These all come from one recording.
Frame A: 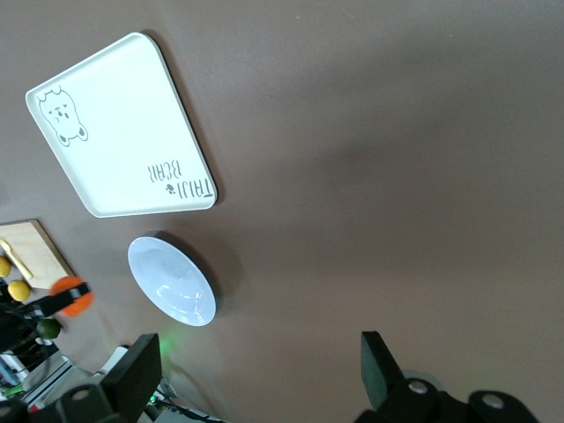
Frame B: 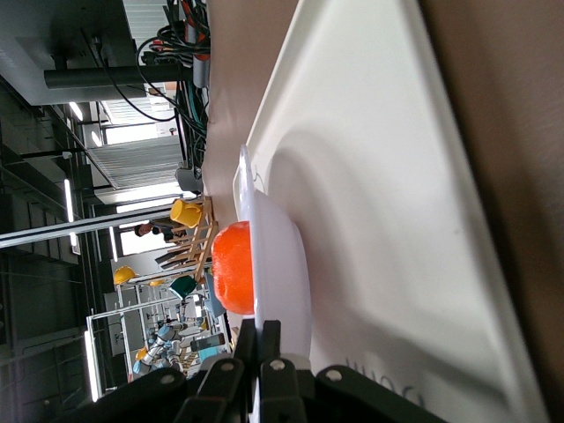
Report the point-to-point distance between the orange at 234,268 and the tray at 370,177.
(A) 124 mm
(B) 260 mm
(A) 124 mm
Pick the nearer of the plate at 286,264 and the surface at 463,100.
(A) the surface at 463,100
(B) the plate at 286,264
(A) the surface at 463,100
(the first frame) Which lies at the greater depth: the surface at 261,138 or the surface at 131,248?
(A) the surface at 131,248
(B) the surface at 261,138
(A) the surface at 131,248
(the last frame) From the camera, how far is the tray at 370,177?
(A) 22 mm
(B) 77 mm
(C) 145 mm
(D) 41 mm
(C) 145 mm
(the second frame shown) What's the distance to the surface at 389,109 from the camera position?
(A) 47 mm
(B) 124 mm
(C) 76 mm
(B) 124 mm
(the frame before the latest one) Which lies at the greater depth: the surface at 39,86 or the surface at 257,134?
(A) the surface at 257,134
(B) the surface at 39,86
(B) the surface at 39,86
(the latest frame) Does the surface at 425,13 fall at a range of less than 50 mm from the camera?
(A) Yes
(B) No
(B) No
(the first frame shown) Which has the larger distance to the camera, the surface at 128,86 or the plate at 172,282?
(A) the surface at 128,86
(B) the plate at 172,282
(B) the plate at 172,282
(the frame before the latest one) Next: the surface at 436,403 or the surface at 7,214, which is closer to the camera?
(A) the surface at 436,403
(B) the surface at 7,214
(A) the surface at 436,403
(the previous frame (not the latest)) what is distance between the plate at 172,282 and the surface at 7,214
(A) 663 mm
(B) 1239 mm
(A) 663 mm
